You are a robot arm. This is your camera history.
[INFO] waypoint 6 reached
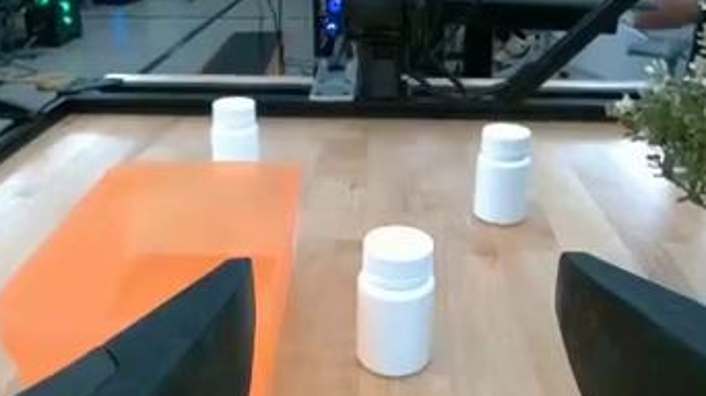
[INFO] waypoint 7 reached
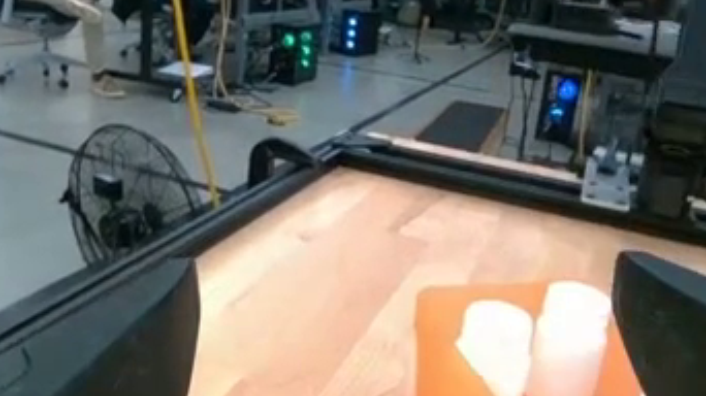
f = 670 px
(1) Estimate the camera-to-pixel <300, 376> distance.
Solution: ~41.4 centimetres
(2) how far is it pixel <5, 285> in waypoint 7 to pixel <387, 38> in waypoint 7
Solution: ~422.3 centimetres
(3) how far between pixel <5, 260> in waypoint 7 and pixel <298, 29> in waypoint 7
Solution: ~314.4 centimetres
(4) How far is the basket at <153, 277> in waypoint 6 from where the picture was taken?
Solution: ~44.3 centimetres
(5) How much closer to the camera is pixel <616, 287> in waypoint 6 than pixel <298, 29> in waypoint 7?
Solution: 480.7 centimetres
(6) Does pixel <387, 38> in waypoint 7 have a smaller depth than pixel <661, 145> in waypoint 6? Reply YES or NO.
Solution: NO
